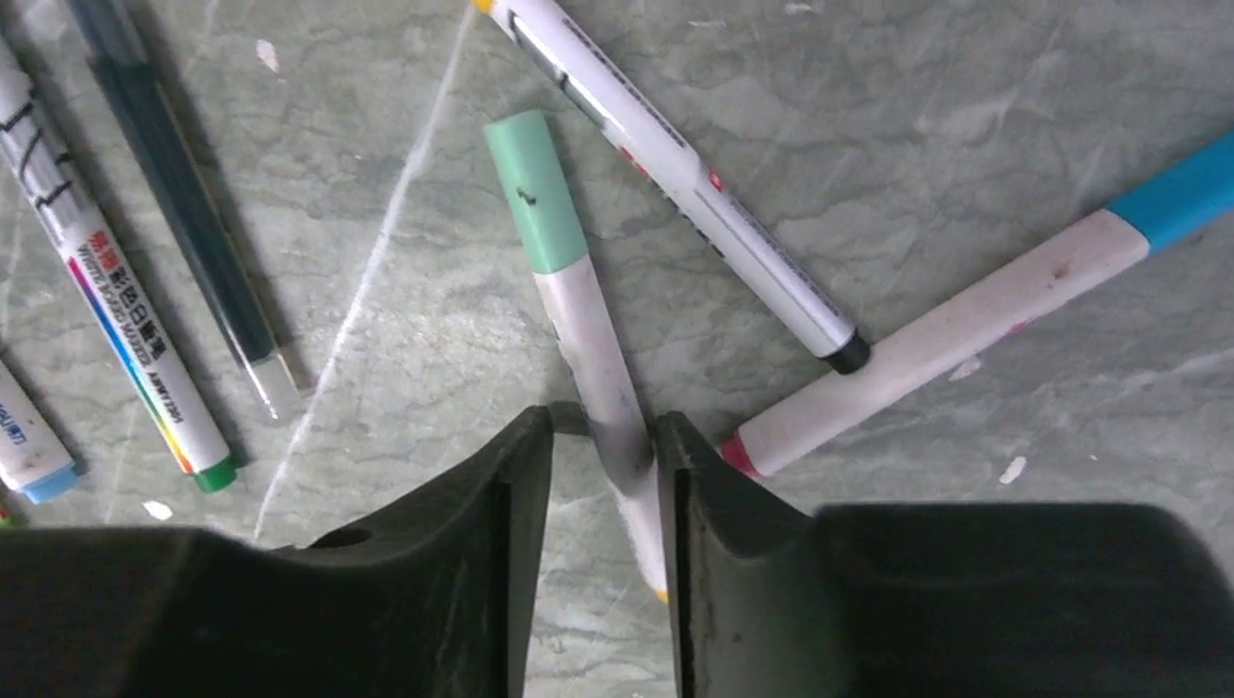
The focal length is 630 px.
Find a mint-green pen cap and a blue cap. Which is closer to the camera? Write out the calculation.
Mint-green pen cap: at (520, 141), depth ≈ 12.0 cm
Blue cap: at (57, 483), depth ≈ 16.6 cm
Compare the depths: 12.0 < 16.6
Closer to the camera: mint-green pen cap
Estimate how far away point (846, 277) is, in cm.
13.4
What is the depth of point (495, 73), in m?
0.122
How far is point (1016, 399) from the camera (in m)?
0.143
